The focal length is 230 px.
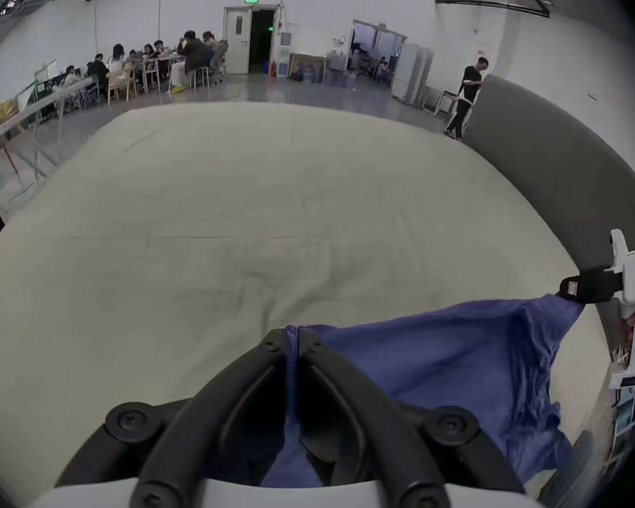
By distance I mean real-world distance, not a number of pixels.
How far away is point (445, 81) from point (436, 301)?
8824 mm

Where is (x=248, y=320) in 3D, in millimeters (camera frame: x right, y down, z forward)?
(-79, 79, 250)

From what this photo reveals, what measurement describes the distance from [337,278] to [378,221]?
0.163 meters

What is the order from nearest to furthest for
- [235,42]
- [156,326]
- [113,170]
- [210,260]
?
[156,326] < [210,260] < [113,170] < [235,42]

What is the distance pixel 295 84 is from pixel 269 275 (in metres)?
5.710

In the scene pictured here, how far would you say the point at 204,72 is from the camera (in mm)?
3064

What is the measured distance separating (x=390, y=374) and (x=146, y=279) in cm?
30.8

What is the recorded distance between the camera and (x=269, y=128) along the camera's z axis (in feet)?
2.085

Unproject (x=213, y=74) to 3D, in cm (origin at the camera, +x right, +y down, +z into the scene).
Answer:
(-218.8, -391.6, 348.6)

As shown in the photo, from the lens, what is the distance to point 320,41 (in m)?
4.367

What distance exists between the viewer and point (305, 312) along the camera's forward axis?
0.272 metres

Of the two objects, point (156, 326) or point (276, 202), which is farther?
point (276, 202)

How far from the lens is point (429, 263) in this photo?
36.8cm

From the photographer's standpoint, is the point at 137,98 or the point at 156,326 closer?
the point at 156,326

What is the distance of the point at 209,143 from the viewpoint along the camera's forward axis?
51.3cm

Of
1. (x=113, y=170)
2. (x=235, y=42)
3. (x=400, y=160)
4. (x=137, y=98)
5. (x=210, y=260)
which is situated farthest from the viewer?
(x=235, y=42)

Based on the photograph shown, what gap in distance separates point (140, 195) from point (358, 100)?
16.823 ft

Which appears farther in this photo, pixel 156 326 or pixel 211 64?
pixel 211 64

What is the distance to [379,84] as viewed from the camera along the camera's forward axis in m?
6.228

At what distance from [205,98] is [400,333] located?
412.0cm

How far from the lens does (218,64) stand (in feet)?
10.814

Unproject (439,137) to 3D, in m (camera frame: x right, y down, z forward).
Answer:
(0.692, -0.618, 1.021)

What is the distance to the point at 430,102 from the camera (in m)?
5.760
